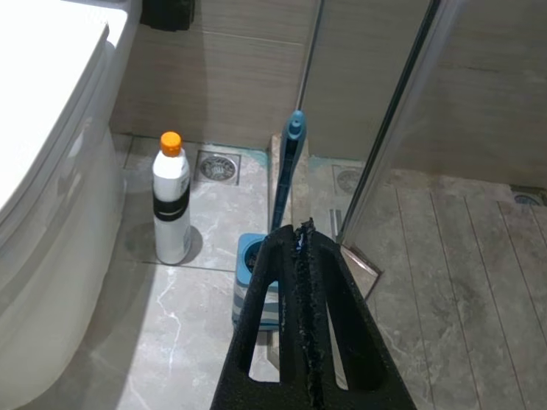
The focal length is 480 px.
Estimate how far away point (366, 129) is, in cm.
101.4
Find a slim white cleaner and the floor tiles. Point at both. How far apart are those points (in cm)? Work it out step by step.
Slim white cleaner: at (172, 202), depth ~ 78.5 cm
Floor tiles: at (161, 346), depth ~ 81.4 cm
Gap across the image ~ 24.3 cm
Depth gap = 81.4 - 78.5 = 2.9 cm
Distance = sqrt(gap across the image**2 + depth gap**2) = sqrt(24.3**2 + 2.9**2) = 24.5 cm
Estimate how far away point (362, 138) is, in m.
1.030
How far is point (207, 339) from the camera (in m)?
0.833
